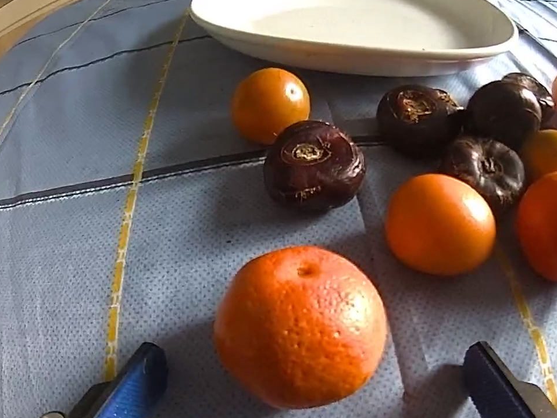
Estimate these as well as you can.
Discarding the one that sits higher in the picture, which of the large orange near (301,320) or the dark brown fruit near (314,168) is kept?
the large orange
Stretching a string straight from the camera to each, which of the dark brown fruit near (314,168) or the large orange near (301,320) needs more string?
the dark brown fruit
